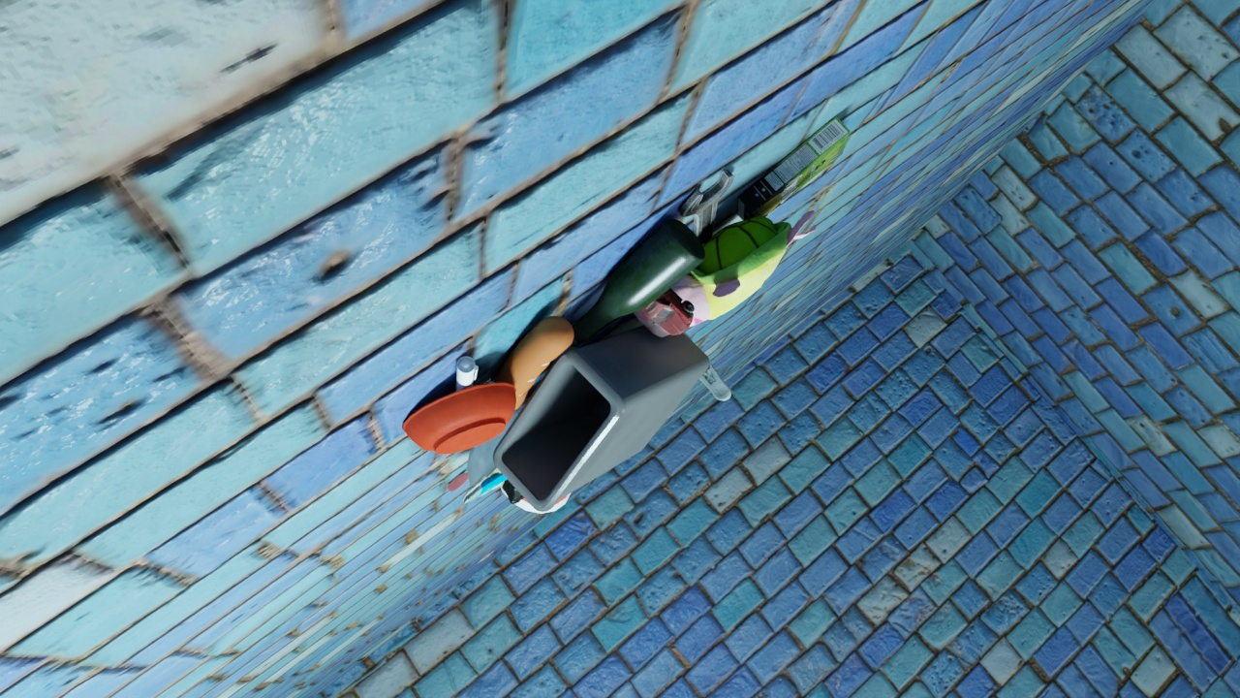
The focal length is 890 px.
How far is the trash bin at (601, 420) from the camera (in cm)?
106.1
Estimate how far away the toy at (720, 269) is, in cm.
104.9
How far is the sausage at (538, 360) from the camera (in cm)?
93.9
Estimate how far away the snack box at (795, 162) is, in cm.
107.3
